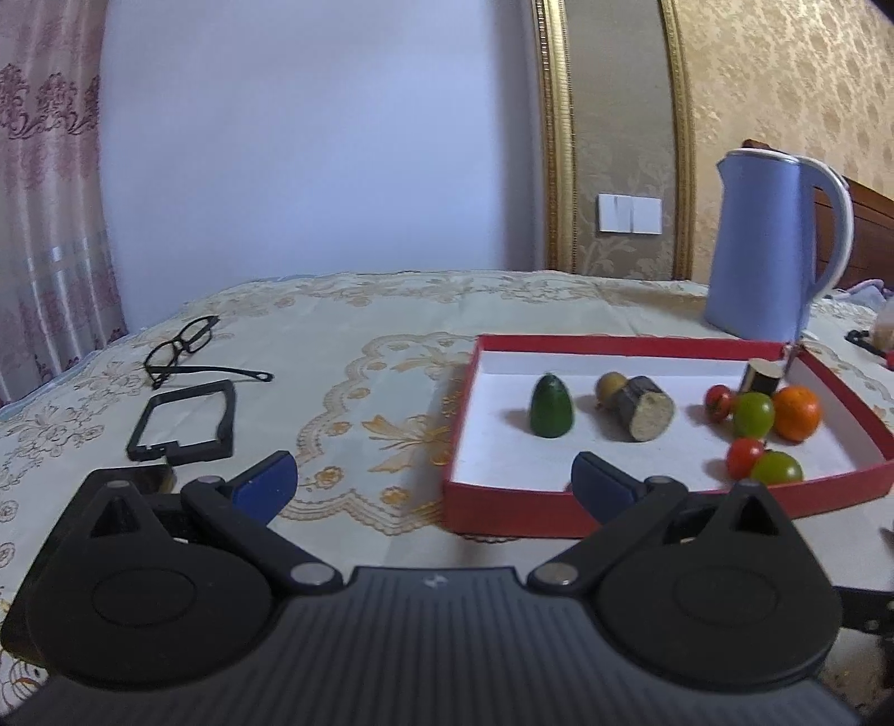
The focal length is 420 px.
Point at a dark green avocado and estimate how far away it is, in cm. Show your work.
Pixel: (551, 414)
Edge pixels: (551, 373), (551, 438)
Size in pixels = 438 - 373 = 65 px
True size ≈ 4.2 cm
Distance from the camera = focal length * true size / size in pixels = 420 * 4.2 / 65 = 27.1 cm
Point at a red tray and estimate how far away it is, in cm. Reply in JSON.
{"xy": [507, 477], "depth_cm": 23.0}
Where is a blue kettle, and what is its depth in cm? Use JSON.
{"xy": [765, 286], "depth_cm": 36.7}
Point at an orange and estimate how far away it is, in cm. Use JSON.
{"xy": [793, 399], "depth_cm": 21.5}
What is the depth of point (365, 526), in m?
0.199
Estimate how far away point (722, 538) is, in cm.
6.0
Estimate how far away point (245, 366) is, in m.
0.394
